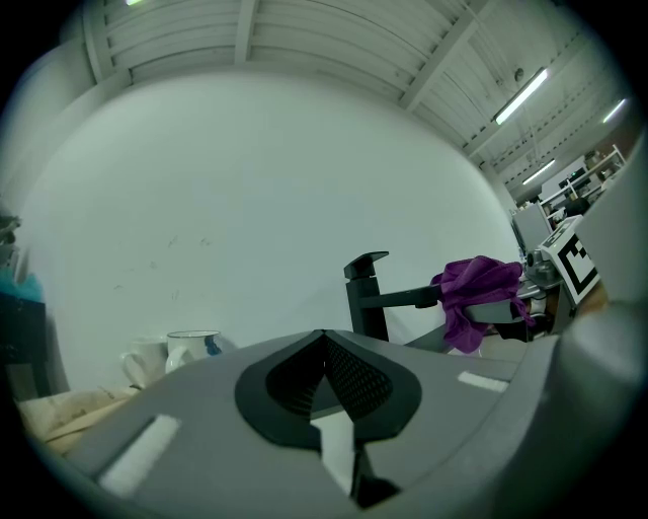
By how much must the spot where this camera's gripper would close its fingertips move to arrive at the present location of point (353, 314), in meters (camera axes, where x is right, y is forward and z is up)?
(0.041, 0.131, -0.042)

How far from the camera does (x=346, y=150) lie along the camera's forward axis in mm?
479

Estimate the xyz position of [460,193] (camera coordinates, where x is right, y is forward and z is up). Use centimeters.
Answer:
(89.9, 77.1, 42.6)

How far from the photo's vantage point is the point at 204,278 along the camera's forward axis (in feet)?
0.73

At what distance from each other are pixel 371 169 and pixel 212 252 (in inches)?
20.72

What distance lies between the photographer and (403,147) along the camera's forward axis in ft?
2.24

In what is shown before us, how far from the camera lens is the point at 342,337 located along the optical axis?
0.314 feet

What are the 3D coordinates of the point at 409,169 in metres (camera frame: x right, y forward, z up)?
(0.388, 0.588, 0.399)

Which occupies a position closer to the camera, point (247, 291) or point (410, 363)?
point (410, 363)

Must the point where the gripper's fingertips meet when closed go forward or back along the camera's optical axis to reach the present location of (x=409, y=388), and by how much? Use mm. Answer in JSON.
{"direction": "back", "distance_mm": 68}

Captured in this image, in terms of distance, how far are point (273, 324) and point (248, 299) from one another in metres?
0.06

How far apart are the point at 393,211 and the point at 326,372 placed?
454mm

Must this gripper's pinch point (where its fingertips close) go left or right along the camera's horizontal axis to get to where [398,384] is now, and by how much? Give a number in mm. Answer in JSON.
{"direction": "right", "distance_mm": 21}

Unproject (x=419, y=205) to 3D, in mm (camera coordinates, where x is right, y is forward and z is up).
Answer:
(356, 502, 195)

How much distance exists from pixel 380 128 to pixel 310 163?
0.66m

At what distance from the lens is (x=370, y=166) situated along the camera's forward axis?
1.583 feet

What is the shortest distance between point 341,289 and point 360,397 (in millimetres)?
233

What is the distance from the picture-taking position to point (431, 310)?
351mm

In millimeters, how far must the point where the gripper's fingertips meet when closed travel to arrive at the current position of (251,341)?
185

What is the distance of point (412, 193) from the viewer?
516 mm

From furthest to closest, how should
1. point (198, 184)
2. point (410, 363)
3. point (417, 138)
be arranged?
point (417, 138) > point (198, 184) > point (410, 363)

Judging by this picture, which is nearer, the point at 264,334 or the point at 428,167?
the point at 264,334

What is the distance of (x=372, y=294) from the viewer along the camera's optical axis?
0.23 m

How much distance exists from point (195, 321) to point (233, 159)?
38.3cm

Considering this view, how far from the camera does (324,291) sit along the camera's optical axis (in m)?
0.28

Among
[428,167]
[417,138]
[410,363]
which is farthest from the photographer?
[417,138]

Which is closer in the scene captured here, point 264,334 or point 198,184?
point 264,334
